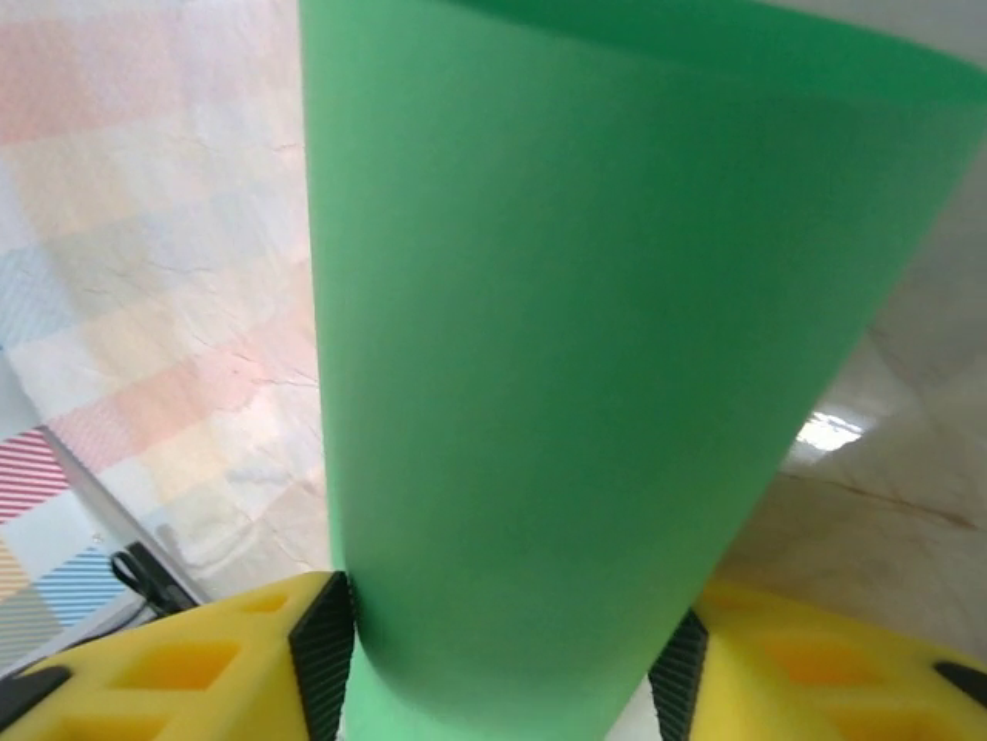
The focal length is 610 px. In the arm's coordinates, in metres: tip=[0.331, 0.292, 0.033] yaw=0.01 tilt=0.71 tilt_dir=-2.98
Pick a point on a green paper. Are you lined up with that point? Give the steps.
Green paper: at (614, 224)
Going straight down, the gripper lands at: (495, 601)
Gap right in the picture ≈ 0.018 m
Gap up in the picture ≈ 0.064 m
Picture right, in the arm's axes = (cos(yaw), sin(yaw)) = (cos(0.01), sin(0.01)) = (1.000, 0.010)
Picture up, in the arm's axes = (-sin(yaw), cos(yaw)) = (-0.010, 1.000)
Move = gap right × picture right + gap up × picture up = 0.018 × (1.000, 0.010) + 0.064 × (-0.010, 1.000) = (0.017, 0.064) m
Target = tip + move = (0.331, 0.292) + (0.017, 0.064) = (0.348, 0.356) m
Length of the move = √(0.017² + 0.064²) = 0.066 m
Lined up (within 0.02 m)? 0.066 ≥ 0.02, so no
